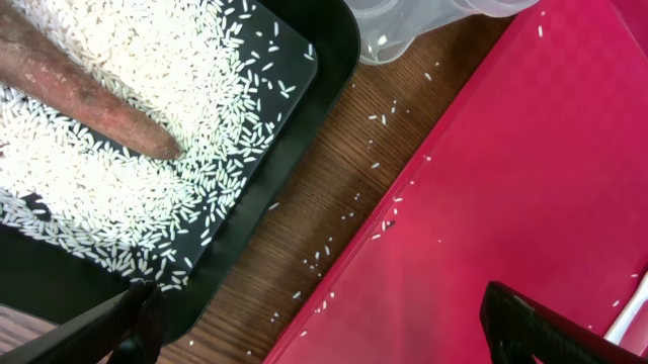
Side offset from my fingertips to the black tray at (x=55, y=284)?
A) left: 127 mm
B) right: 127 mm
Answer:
A
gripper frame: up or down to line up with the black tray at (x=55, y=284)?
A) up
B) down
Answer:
B
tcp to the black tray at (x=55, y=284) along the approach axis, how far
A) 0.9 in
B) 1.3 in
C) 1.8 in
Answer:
C
